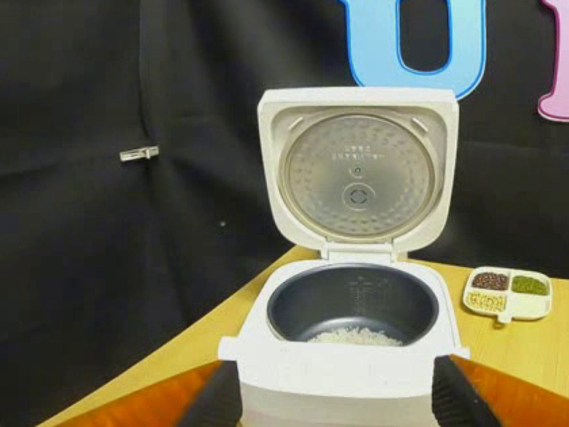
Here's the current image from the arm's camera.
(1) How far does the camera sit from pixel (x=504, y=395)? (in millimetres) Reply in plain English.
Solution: From where the picture was taken, pixel (x=504, y=395) is about 110 millimetres away.
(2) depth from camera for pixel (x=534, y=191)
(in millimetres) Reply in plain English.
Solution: The distance from the camera to pixel (x=534, y=191) is 742 millimetres.
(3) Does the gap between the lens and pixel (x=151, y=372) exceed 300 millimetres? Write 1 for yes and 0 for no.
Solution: 1
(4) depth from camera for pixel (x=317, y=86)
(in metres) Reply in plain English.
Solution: Pixel (x=317, y=86) lies at roughly 0.869 metres from the camera.
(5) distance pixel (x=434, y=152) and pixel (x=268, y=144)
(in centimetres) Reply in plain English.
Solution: As the crow flies, pixel (x=434, y=152) to pixel (x=268, y=144) is 20.1 centimetres.
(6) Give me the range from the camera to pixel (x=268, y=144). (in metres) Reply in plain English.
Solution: The distance from the camera to pixel (x=268, y=144) is 0.525 metres.
